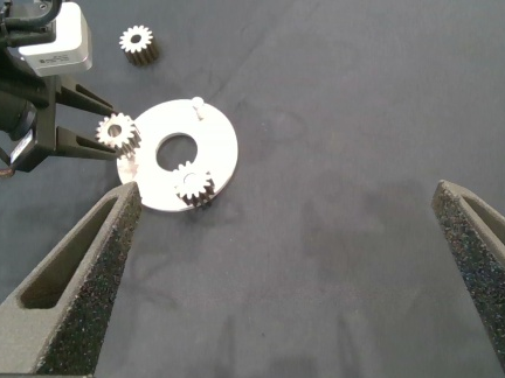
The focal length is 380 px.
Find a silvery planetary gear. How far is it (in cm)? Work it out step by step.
Position in the image: (118, 134)
Opposite edges: (100, 122), (140, 141)
Apparent span = √((140 − 100)² + (141 − 122)²) = 44 px
Real span ≈ 4.4 cm
Depth = focal length × real span / apparent span = 380 × 4.4 / 44 = 38.0 cm
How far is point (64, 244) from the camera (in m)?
0.092
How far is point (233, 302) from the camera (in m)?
0.372
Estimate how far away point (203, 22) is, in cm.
49.6
